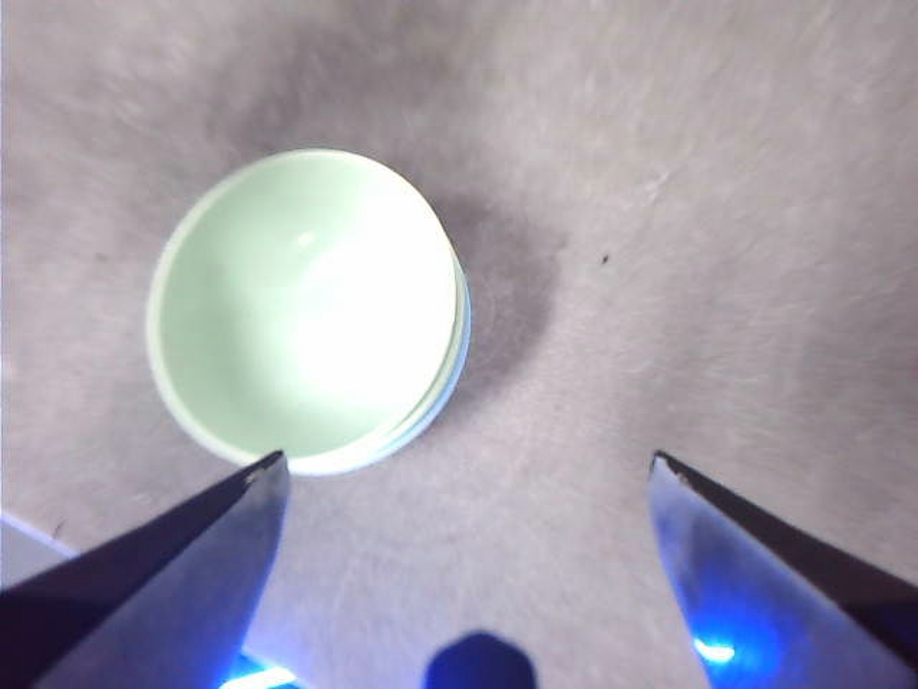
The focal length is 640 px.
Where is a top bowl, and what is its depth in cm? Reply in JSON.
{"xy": [300, 309], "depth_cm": 34.9}
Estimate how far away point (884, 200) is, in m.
0.326
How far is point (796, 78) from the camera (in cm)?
35.0
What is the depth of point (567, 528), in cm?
31.2
